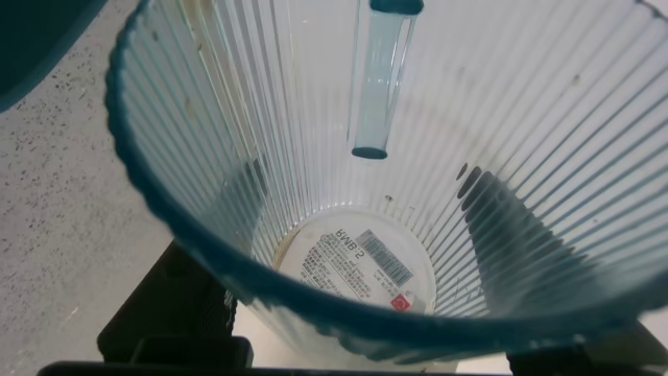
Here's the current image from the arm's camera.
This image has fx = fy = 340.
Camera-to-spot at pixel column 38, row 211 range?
Close to 25.9 centimetres.
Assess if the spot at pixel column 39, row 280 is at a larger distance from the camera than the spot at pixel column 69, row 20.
yes
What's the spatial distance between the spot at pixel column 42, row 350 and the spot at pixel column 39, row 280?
Around 13.4 centimetres, point to point.
